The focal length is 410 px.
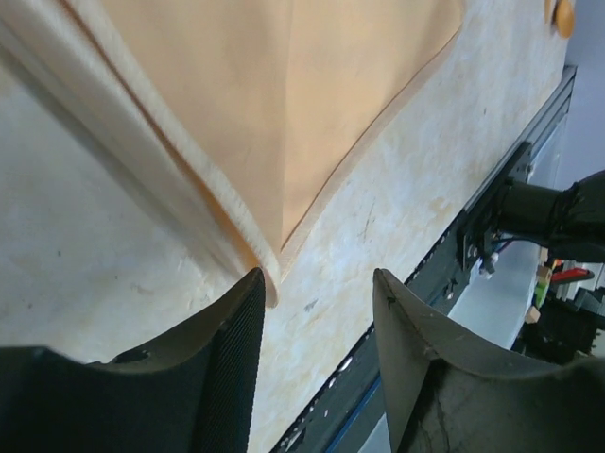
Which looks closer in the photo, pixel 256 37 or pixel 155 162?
pixel 155 162

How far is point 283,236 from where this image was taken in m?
0.210

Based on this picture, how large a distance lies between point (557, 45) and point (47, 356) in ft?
2.064

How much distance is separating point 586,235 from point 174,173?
0.403 metres

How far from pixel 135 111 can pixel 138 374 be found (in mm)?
103

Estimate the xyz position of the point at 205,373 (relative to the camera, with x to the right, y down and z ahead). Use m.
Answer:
(-0.017, 0.026, 0.072)

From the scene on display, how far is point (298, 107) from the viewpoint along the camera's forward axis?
0.193m

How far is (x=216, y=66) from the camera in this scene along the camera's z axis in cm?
15.5

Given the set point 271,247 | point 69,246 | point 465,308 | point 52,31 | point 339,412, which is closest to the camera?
point 52,31

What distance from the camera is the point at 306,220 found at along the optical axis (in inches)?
8.67

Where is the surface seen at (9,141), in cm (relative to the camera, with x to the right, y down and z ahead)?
(-8.1, -2.4, 11.5)

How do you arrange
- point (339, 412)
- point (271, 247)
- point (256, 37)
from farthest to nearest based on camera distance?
point (339, 412), point (271, 247), point (256, 37)

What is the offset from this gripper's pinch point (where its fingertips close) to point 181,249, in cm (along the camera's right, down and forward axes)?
(-5.5, -1.0, 2.0)

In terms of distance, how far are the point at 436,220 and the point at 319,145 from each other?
19.4 centimetres

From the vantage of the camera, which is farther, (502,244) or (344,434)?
(502,244)

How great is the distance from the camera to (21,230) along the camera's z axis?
0.405 ft

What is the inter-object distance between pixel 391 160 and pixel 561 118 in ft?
1.670

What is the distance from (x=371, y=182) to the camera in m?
0.265

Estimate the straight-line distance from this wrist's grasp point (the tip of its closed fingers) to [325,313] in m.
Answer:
0.127

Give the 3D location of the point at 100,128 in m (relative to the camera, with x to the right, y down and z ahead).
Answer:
(-0.063, -0.031, 0.129)

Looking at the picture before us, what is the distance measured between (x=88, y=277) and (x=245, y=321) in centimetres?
7.0

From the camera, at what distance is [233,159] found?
0.169 meters

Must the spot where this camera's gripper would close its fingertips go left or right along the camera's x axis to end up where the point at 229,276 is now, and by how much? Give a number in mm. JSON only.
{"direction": "left", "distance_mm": 40}

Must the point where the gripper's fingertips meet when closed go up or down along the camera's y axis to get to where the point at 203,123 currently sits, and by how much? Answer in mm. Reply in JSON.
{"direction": "up", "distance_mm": 58}

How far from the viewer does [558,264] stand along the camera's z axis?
3.083 feet

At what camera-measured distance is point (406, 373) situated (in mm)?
89
